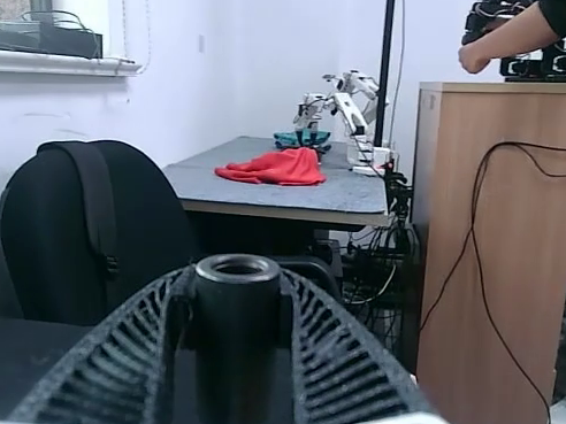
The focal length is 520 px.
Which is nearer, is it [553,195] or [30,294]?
[30,294]

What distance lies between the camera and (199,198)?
1059mm

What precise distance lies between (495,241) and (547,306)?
0.157 metres

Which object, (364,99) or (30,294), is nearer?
(30,294)

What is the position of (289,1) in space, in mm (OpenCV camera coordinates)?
(22, -741, 1825)

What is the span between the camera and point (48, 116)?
2.765ft

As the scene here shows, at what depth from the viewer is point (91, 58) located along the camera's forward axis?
90.4 centimetres

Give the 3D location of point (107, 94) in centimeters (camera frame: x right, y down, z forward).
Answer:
(-34.9, -23.3, 101.5)

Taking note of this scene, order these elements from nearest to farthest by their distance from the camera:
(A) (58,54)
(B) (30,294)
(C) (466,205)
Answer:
(B) (30,294) → (A) (58,54) → (C) (466,205)

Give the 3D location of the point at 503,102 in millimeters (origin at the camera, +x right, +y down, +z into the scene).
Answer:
(399, -199, 975)

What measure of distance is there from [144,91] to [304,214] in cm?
47.2

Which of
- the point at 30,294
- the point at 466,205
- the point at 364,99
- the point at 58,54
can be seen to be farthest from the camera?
the point at 364,99

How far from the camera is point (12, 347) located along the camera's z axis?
0.441m

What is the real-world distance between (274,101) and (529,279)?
1.142 m

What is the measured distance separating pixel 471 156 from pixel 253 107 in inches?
42.13

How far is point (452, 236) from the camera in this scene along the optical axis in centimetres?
105.4

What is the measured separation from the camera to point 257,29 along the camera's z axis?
186.3 cm

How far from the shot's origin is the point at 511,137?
98.7cm

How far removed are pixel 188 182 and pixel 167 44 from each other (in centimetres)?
36.1

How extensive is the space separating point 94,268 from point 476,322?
766mm

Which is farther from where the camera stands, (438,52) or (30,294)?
(438,52)

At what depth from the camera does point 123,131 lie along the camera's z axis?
1.081 metres

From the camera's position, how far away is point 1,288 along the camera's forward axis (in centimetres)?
75.7
